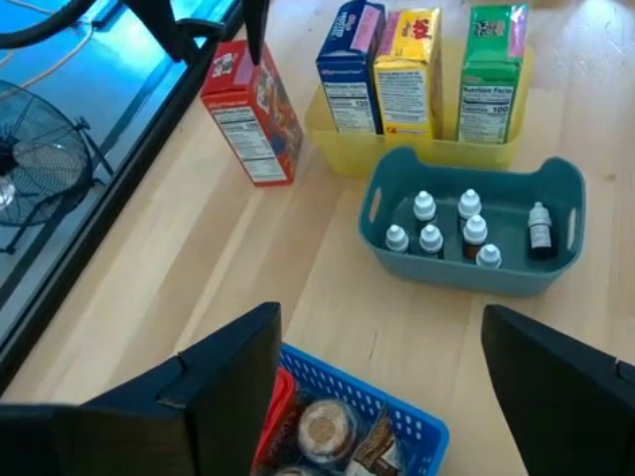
Operator: If we only count the gripper's forward direction, how far is the green carton at (499, 20) from the fingertips, in m? Format: JSON
Robot: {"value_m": 0.254}
Operator: the blue basket at (421, 430) less than 0.28m from the end effector fingertips
Format: JSON
Robot: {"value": true}
Operator: Gripper-to-red carton at (245, 98) alignment offset, please. Report lengths in m. Format: JSON Positive means right and down.
Robot: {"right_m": -0.088, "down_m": -0.048}
Operator: Tell me how much farther the gripper must advance to line up with the red carton at (245, 98). Report lengths in m. Format: JSON
Robot: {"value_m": 0.273}
Operator: What translation, sideways and vertical only, points the jaws at the green carton at (499, 20), in m? Format: JSON Positive means right and down.
Robot: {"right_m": 0.104, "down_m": -0.102}
